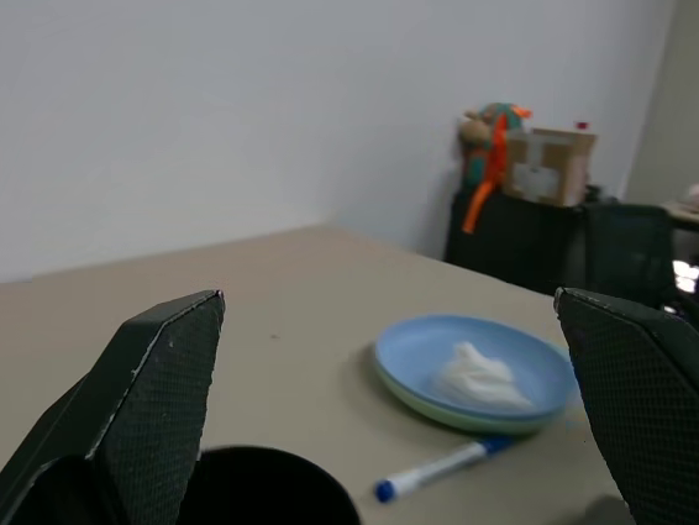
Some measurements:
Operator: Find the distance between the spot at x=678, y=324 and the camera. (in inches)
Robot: 3.0 in
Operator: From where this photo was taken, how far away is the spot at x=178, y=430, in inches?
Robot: 3.0 in
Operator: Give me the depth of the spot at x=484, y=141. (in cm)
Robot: 119.2 cm
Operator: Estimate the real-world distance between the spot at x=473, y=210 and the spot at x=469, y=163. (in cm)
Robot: 12.1 cm
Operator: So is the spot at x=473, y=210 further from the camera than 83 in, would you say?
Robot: nope
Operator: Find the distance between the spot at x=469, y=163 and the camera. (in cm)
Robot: 123.5 cm
